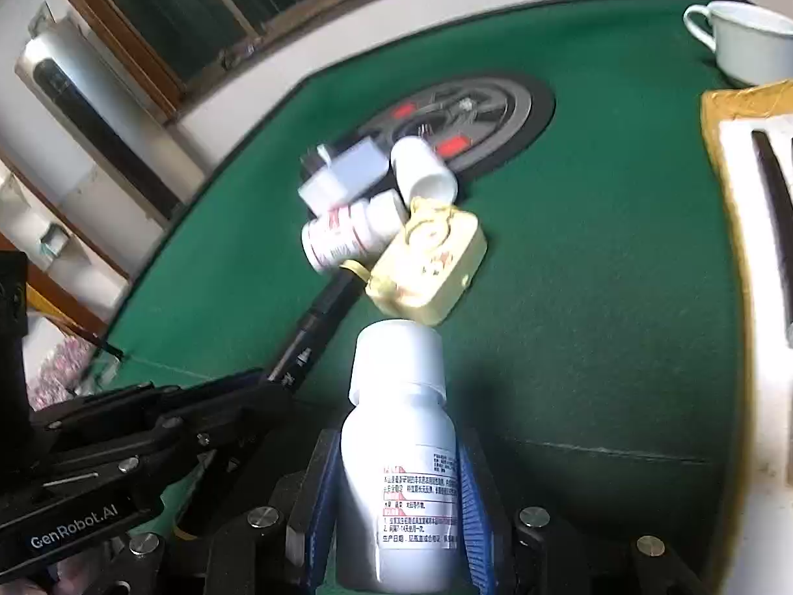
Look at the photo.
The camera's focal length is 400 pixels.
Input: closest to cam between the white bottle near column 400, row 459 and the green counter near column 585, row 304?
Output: white bottle
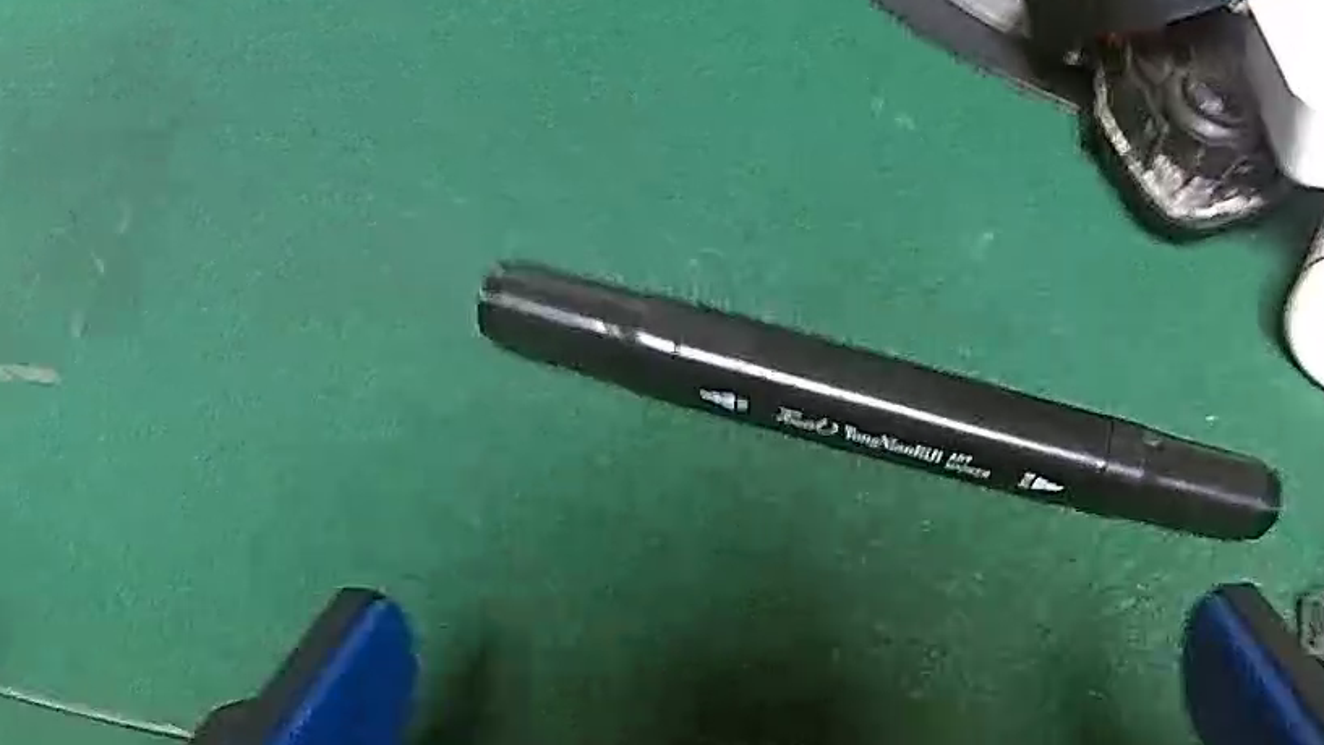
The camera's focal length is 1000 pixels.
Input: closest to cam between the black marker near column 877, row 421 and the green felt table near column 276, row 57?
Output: black marker
